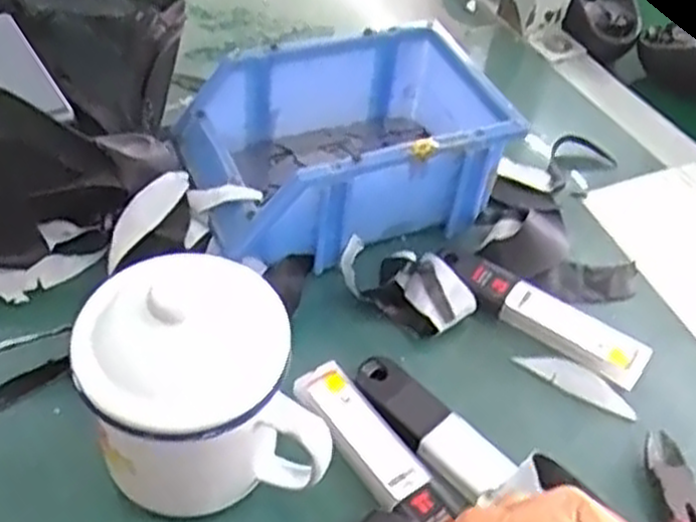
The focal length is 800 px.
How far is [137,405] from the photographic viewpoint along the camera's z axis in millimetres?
302

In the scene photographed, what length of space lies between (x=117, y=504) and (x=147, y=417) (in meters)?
0.09

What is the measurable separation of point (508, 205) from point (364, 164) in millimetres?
127

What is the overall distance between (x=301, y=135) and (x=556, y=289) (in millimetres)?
199

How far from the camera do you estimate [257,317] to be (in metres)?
0.33

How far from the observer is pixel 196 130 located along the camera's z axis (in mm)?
490

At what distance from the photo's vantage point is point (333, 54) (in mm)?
508

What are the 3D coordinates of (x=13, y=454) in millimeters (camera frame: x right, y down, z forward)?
(-158, 91, 379)

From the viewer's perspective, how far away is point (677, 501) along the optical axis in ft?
1.24

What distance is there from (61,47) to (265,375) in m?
0.36

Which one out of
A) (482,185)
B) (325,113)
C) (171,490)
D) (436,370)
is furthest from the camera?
(325,113)

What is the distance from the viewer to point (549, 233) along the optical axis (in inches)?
18.98

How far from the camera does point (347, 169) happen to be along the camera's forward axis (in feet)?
1.38

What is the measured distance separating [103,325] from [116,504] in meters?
0.10

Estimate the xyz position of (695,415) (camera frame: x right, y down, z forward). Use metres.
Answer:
(0.182, 0.081, 0.422)

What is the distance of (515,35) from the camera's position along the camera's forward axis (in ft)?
2.22

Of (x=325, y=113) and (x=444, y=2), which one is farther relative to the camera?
(x=444, y=2)

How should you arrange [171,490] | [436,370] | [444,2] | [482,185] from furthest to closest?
[444,2] → [482,185] → [436,370] → [171,490]

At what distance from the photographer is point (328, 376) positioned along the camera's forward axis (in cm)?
40.2

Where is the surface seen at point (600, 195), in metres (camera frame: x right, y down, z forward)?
(0.170, -0.044, 0.541)

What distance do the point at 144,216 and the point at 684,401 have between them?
30.7 cm

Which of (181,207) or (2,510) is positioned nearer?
(2,510)

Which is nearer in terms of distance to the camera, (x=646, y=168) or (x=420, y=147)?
(x=420, y=147)
